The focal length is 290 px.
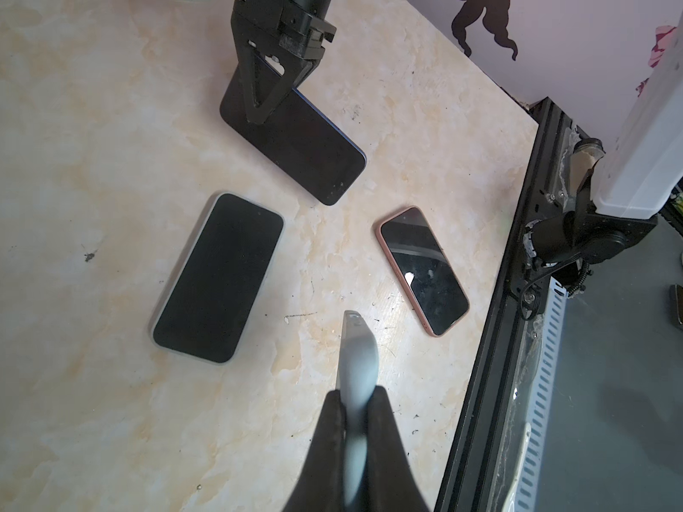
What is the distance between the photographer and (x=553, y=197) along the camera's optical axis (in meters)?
0.477

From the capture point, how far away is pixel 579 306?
457mm

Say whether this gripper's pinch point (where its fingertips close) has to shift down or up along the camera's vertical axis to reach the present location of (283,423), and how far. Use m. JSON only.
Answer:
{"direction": "down", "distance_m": 0.103}

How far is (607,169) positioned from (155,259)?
0.461 m

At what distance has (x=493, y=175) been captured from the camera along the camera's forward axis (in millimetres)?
458

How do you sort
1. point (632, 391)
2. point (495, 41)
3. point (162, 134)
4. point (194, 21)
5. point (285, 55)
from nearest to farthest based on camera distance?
point (285, 55) → point (162, 134) → point (194, 21) → point (632, 391) → point (495, 41)

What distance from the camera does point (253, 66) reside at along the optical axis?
25.2cm

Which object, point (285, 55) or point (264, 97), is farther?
point (264, 97)

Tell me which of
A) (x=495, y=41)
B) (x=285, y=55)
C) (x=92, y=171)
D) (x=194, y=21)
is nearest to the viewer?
(x=285, y=55)

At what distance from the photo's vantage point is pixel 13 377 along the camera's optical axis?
0.228 meters

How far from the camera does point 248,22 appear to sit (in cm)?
22.5

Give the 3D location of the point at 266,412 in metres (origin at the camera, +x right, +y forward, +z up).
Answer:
(-0.071, 0.279, -0.139)

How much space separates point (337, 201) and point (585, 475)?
1.571ft

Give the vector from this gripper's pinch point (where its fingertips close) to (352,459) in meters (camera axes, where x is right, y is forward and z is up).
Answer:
(0.000, -0.025, 0.000)

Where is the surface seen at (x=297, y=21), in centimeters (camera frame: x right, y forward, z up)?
(-3.2, 20.7, 16.3)

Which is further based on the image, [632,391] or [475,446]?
[632,391]

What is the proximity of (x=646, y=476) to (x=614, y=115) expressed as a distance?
1.905 feet

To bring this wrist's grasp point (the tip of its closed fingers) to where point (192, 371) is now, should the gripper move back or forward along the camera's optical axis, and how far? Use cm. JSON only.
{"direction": "forward", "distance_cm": 16.9}

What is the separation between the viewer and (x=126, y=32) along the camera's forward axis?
0.309 meters

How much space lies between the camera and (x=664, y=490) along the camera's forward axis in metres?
0.431

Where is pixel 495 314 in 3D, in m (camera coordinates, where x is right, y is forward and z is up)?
(0.217, 0.399, -0.076)

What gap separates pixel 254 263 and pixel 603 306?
22.47 inches

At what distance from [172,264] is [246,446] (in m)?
0.171

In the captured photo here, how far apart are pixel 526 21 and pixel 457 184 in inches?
13.22

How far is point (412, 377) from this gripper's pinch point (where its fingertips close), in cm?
26.6

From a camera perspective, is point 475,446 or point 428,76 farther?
point 428,76

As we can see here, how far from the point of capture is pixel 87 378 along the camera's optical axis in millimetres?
242
